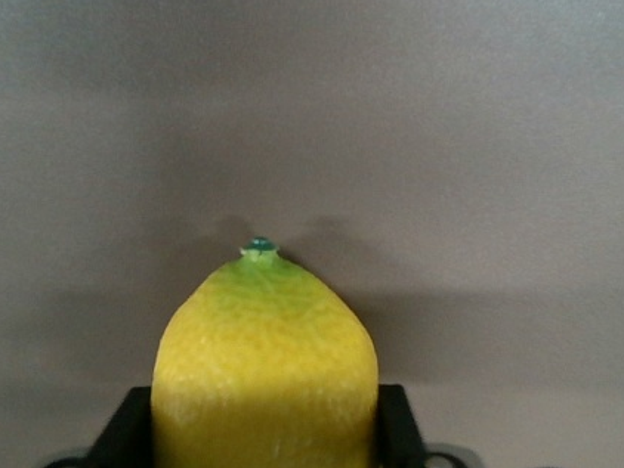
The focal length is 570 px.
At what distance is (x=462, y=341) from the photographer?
17.4 centimetres

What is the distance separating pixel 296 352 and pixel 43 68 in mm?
97

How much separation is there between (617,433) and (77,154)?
185 millimetres

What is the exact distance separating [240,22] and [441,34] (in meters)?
0.049

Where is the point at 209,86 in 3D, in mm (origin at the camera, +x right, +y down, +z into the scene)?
(-26, -38, 145)

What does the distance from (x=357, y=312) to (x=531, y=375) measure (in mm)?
58

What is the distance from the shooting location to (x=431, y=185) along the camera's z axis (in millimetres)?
153

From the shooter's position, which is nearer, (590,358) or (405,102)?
(405,102)

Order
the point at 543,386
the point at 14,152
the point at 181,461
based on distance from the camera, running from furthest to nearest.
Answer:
1. the point at 543,386
2. the point at 14,152
3. the point at 181,461

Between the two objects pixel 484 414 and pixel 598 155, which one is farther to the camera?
pixel 484 414

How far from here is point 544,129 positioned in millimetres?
144

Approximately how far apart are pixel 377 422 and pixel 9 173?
0.122 m

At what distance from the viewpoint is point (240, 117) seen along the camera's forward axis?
14.8 centimetres

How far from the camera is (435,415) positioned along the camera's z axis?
0.187 m

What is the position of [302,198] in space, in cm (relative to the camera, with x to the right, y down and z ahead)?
(-0.3, -1.0, 15.7)

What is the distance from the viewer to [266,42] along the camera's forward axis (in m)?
0.139

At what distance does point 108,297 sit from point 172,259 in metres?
0.026

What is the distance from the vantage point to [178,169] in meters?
0.155

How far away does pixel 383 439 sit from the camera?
141 millimetres

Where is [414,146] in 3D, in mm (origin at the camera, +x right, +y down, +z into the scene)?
(27, -23, 148)

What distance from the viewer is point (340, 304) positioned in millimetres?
155

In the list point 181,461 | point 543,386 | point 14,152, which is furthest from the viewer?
point 543,386

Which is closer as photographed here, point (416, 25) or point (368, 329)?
point (416, 25)
